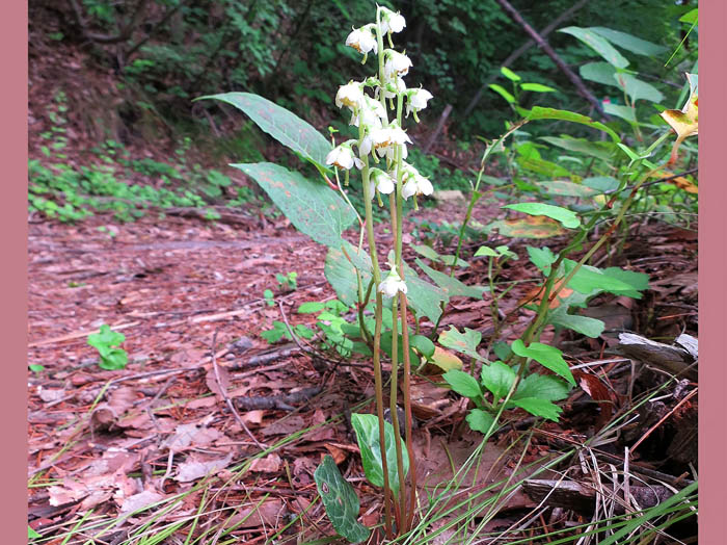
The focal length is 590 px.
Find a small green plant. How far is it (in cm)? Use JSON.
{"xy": [108, 347], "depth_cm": 45.7}
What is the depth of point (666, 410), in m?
0.25
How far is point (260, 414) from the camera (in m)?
0.35
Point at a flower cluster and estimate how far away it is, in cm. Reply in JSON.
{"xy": [378, 122], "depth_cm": 23.2}
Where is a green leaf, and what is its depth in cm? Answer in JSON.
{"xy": [280, 125], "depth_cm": 26.5}
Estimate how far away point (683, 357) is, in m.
0.26
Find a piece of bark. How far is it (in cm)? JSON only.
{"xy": [588, 495], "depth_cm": 23.1}
